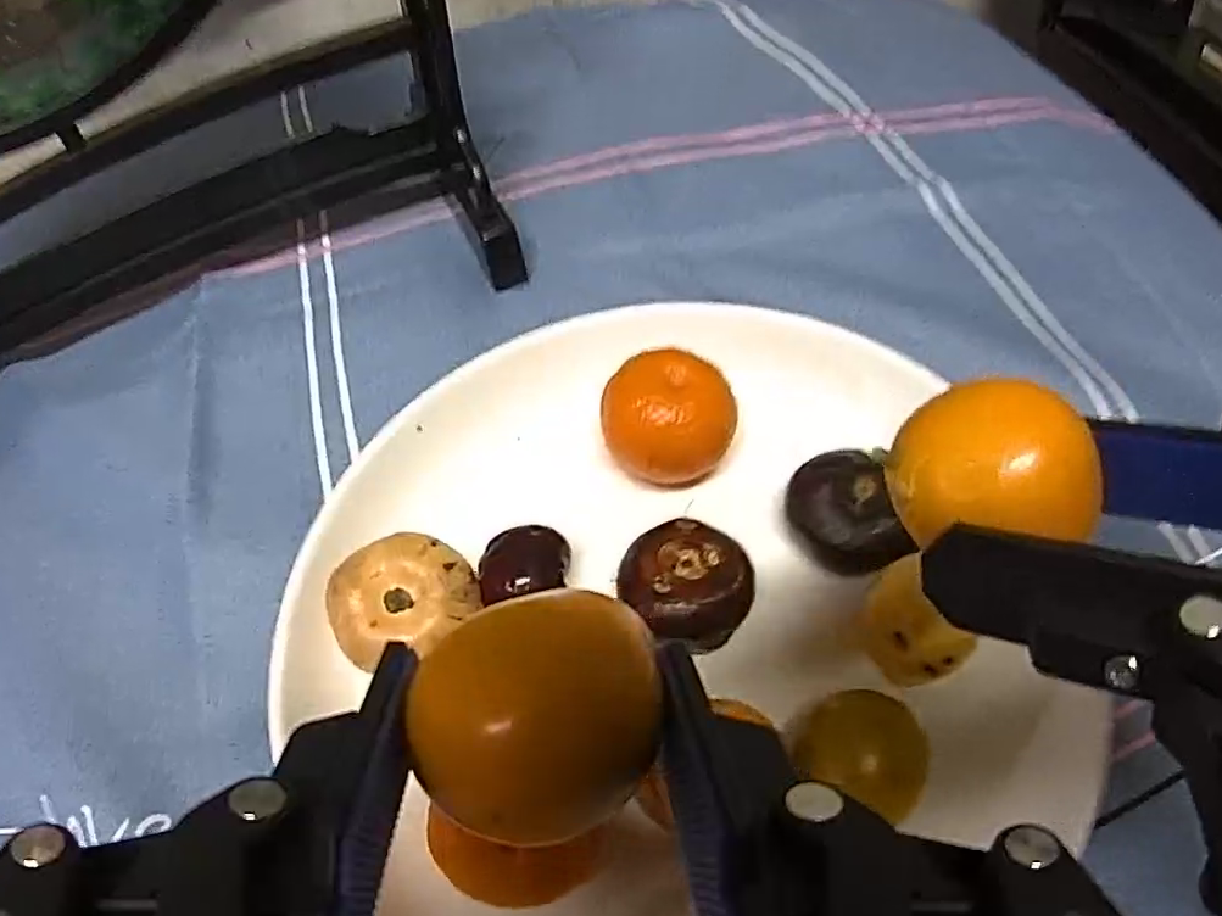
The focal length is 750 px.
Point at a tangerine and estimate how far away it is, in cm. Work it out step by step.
Location: (669, 433)
Edges: (668, 347), (668, 489)
Size in pixels = 489 - 347 = 142 px
True size ≈ 4.6 cm
Distance = focal length × true size / size in pixels = 750 × 4.6 / 142 = 24.3 cm
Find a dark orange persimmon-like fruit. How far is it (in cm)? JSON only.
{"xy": [531, 716], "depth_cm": 9.2}
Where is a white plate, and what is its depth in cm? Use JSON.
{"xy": [518, 376], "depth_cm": 26.4}
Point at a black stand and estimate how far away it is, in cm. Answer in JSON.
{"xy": [141, 232], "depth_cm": 31.9}
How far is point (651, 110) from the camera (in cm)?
38.2
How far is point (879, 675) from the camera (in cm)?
20.9
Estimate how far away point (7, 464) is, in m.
0.307
